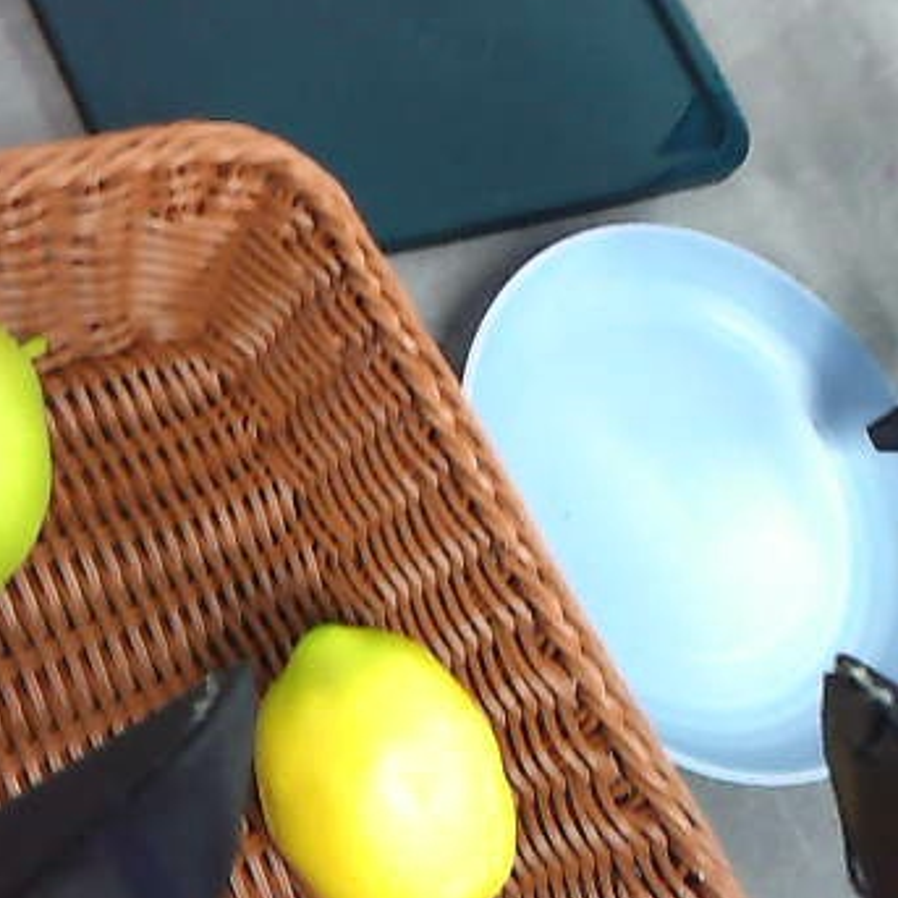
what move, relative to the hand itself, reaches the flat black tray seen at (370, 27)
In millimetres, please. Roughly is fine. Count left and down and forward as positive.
[+64, -67, +354]

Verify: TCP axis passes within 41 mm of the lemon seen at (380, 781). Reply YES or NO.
NO

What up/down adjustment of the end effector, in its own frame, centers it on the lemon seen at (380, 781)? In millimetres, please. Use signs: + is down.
+87

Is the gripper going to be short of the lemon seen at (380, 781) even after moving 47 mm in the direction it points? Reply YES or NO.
YES

